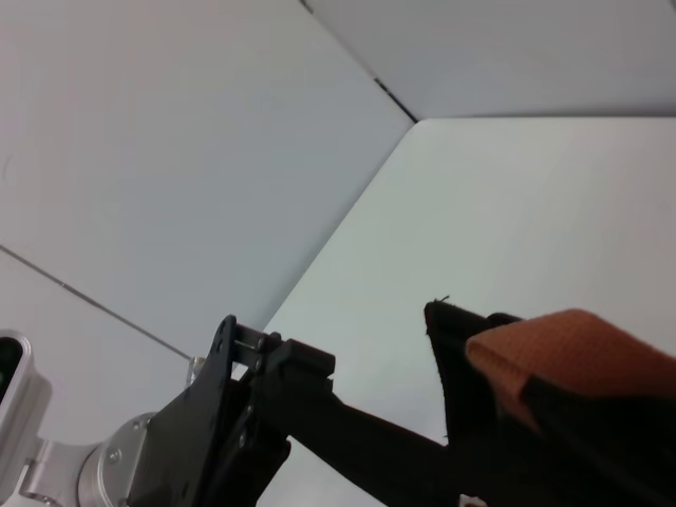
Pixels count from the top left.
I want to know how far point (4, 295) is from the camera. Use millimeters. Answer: Point (4, 295) has a depth from the camera of 625 millimeters.
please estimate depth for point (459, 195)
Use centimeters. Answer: Measured from the camera, point (459, 195) is 62.2 centimeters away.
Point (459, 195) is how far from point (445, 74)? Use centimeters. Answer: The Euclidean distance from point (445, 74) to point (459, 195) measures 12.8 centimeters.
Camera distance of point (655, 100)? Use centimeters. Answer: The depth of point (655, 100) is 49.5 centimeters.
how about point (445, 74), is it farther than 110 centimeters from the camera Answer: no
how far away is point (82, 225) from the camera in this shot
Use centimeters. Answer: From the lens, point (82, 225) is about 64.5 centimeters away.
